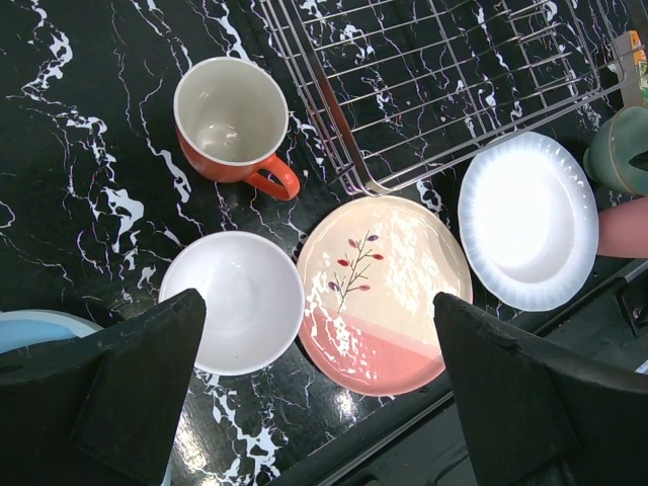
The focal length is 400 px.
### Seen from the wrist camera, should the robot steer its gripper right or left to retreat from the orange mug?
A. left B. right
B

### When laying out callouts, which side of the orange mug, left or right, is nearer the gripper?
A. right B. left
A

